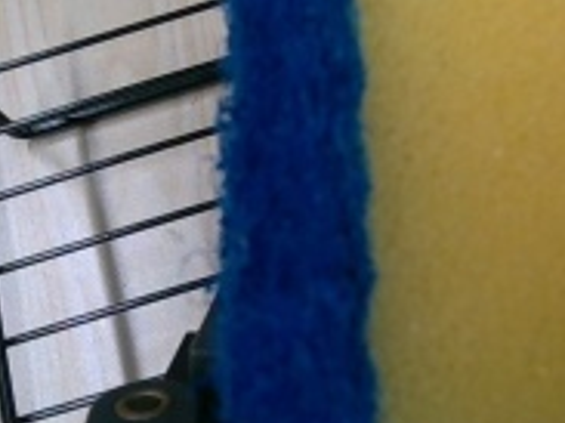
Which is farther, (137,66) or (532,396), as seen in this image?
(137,66)

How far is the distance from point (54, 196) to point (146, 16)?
0.064 m

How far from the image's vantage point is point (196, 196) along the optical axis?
7.72 inches

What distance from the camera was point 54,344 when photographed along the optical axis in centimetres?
18.8

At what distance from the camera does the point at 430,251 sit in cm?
6.0

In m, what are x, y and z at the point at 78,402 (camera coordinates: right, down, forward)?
(-0.054, 0.051, 0.181)

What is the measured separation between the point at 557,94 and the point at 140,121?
16.1 centimetres

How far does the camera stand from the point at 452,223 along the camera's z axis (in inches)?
2.37

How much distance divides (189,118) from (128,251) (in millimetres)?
43

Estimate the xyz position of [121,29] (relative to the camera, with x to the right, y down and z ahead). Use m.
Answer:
(-0.049, -0.057, 0.217)

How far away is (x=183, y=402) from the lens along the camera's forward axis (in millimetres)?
77

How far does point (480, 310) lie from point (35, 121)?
180 millimetres

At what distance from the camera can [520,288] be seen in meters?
0.058

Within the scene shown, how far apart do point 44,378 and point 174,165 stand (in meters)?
0.069

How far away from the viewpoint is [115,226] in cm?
19.7

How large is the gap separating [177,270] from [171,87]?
0.057 metres

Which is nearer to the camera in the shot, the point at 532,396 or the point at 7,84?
the point at 532,396

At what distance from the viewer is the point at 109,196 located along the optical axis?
20.1 cm

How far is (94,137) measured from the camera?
208 mm

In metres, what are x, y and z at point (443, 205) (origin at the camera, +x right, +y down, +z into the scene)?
(0.015, -0.001, 0.061)

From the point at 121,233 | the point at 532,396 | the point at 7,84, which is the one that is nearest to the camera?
the point at 532,396

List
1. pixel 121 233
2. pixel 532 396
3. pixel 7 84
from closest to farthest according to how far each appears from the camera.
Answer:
1. pixel 532 396
2. pixel 121 233
3. pixel 7 84
